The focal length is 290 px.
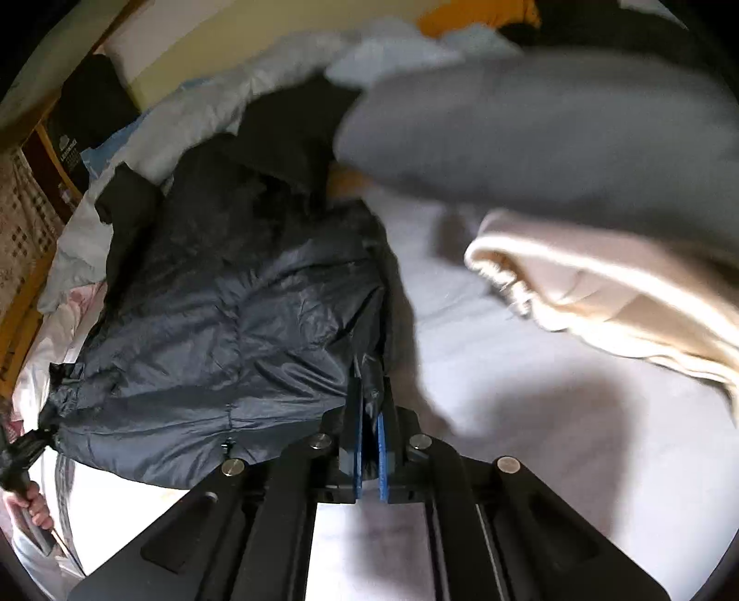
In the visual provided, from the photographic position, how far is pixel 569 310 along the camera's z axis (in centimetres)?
12.7

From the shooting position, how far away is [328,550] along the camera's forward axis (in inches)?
3.91

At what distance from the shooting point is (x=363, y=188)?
0.308m

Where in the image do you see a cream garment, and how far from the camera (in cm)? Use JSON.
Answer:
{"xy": [601, 296], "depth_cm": 11.3}

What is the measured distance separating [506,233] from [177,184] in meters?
0.512

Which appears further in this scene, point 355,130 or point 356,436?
point 355,130

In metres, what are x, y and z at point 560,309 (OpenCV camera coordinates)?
(0.105, -0.001, 0.130)

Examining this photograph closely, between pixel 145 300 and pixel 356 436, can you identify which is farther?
pixel 145 300

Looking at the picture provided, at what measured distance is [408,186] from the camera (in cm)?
11.7

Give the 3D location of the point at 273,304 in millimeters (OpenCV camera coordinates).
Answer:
(-65, -5, 187)

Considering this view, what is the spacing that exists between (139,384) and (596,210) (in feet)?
1.091

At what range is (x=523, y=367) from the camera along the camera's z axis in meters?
0.127

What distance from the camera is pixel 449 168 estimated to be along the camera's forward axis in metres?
0.097

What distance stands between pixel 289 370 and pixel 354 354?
0.040 meters

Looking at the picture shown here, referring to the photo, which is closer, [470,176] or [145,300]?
[470,176]

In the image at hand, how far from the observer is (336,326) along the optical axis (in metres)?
0.160

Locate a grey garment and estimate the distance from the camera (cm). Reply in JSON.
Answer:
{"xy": [531, 130], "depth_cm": 7.2}

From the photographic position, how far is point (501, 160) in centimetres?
8.3
